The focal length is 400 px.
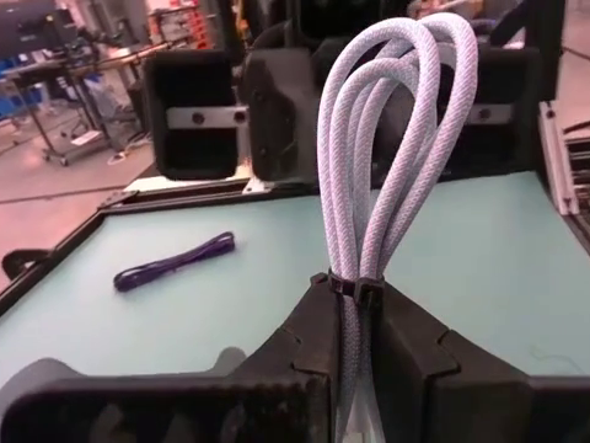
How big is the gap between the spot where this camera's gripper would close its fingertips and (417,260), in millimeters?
402

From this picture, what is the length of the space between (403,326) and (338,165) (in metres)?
0.040

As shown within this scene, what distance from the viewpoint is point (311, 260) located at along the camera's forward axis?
1.747 ft

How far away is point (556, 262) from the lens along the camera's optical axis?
0.430 meters

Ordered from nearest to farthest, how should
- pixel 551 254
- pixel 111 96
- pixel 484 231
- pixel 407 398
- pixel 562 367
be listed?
pixel 407 398 → pixel 562 367 → pixel 551 254 → pixel 484 231 → pixel 111 96

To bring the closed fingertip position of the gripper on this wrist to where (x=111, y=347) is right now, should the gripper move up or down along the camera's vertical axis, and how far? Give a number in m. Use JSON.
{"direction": "down", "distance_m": 0.124}

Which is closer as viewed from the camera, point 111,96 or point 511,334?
point 511,334

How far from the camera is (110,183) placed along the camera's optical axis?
386.2 centimetres

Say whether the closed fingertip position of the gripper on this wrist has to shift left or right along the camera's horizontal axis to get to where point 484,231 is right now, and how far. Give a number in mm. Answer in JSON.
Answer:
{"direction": "right", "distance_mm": 233}

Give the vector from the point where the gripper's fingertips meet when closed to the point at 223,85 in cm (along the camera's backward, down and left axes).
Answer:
(-8.6, -8.6, 5.1)

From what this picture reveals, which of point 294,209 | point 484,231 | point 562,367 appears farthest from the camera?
point 294,209

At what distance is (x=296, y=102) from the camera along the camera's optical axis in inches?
7.30

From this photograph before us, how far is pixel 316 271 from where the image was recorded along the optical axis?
1.679 ft

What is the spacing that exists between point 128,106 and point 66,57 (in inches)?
32.51

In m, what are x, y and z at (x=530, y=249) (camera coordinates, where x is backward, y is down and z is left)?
(-0.459, 0.033, -0.282)

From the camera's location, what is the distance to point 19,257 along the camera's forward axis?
25.73 inches

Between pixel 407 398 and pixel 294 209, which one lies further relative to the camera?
pixel 294 209

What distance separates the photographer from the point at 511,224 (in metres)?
0.508

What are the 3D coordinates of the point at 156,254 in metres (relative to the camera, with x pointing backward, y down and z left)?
(-0.630, 0.051, 0.214)

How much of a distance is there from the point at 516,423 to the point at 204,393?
1.15 inches

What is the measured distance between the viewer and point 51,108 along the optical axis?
200.56 inches

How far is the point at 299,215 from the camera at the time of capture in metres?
0.645

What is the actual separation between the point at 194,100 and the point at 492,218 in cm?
46.3

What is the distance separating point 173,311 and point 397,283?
0.274 m

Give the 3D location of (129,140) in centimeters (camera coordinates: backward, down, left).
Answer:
(-488.6, -96.7, 197.7)

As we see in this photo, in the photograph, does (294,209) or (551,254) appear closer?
(551,254)

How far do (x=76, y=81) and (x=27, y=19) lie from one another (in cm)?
74.5
